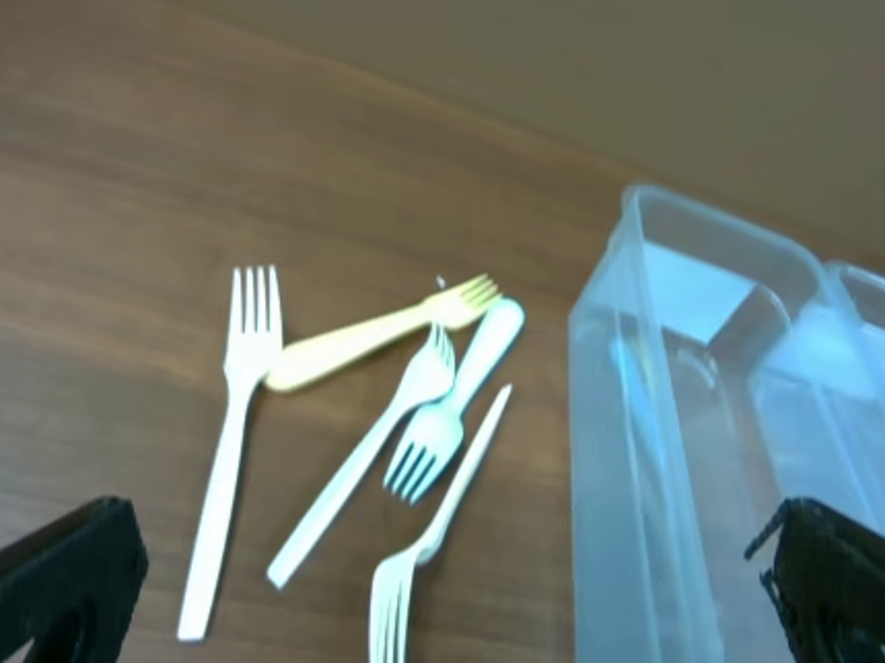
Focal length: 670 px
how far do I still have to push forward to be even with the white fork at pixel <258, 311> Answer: 23.0 cm
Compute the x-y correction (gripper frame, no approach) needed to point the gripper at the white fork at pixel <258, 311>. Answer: left by 10.3 cm, down by 8.6 cm
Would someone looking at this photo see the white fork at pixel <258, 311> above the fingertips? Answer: yes
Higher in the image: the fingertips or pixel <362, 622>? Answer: the fingertips
